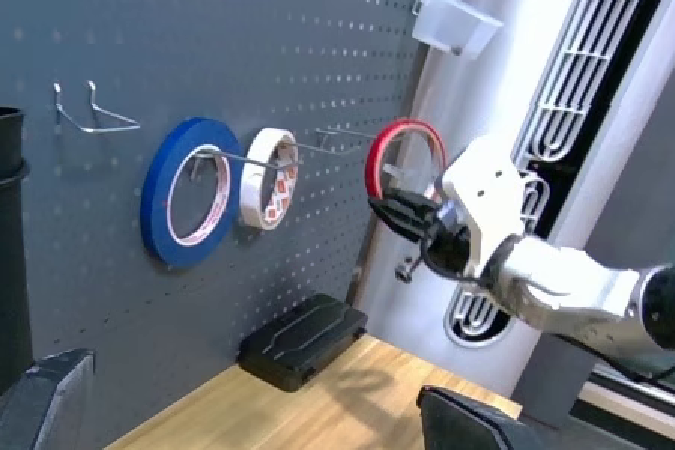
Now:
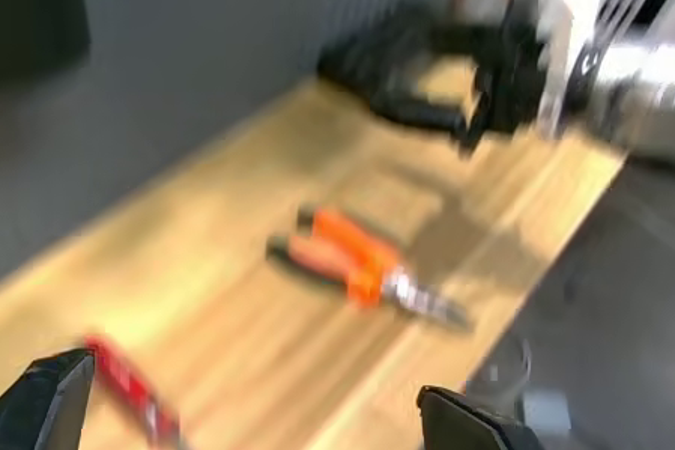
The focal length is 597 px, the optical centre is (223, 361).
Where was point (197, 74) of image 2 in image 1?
[132, 370]
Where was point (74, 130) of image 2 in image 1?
hidden
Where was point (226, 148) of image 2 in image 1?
[156, 429]
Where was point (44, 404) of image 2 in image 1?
on the gripper
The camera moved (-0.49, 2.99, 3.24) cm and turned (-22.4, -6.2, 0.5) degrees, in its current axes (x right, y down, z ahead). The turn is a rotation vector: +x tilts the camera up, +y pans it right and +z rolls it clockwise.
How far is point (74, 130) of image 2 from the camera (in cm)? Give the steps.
Match in image 1: hidden, so can't triangulate
Estimated depth ≈ 38.9 cm
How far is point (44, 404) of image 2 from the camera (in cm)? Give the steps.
Match in image 1: it moves with the camera, so can't triangulate
Estimated depth ≈ 10.0 cm
